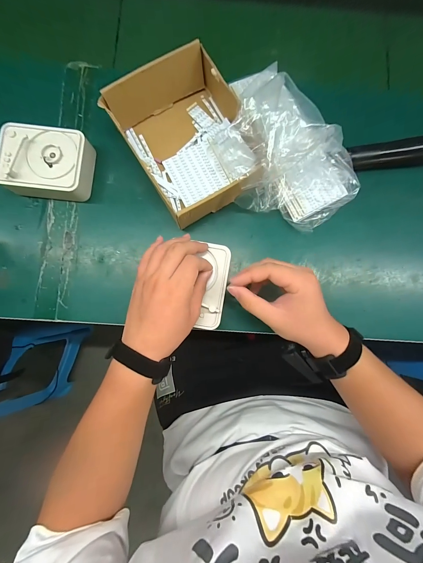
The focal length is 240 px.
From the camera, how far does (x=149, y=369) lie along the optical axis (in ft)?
0.961

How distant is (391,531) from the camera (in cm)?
20.3

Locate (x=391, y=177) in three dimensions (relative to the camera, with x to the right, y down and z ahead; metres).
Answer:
(0.322, -0.186, 0.431)

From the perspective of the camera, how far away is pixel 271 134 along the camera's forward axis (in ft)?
0.962

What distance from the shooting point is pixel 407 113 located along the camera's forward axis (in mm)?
542

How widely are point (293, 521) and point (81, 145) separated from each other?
1.748ft

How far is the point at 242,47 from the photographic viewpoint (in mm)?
464

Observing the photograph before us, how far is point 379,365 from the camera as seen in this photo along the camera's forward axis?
1.058 ft

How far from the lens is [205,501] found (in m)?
0.327

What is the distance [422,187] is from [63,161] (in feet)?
1.971

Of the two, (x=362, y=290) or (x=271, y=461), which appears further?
(x=362, y=290)

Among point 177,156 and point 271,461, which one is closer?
point 271,461

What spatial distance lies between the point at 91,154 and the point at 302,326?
41.2 cm

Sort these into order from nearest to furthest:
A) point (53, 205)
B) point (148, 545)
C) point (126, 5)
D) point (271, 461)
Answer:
point (148, 545)
point (271, 461)
point (53, 205)
point (126, 5)

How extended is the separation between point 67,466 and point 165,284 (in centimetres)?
25.0

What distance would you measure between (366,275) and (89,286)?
18.04 inches

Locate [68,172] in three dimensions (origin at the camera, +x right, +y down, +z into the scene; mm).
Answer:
(-215, -163, 363)

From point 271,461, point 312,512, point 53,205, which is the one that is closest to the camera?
point 312,512

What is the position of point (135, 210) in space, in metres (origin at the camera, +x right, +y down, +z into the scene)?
(-0.129, -0.121, 0.411)

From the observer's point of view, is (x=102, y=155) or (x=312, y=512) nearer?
(x=312, y=512)

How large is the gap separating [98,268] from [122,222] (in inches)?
3.39

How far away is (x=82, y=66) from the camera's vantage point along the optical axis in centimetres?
41.6

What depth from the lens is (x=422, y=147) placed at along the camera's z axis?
15.21 inches
